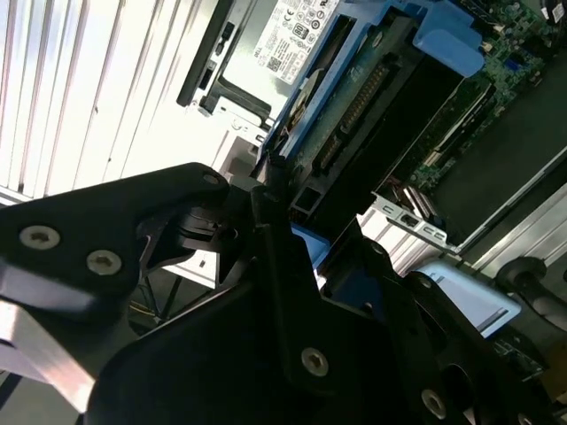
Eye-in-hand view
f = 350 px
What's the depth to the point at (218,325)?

Maybe 70 mm.

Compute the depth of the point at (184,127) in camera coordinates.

About 505 mm.

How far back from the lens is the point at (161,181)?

Looks like 97 mm.

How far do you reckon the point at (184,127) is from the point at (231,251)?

Around 433 mm.

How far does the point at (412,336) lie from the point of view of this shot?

Estimated at 84 mm.

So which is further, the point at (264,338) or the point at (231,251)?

The point at (231,251), by depth.

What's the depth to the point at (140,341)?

61 mm from the camera.

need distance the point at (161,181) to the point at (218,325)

That's roughly 46 mm.

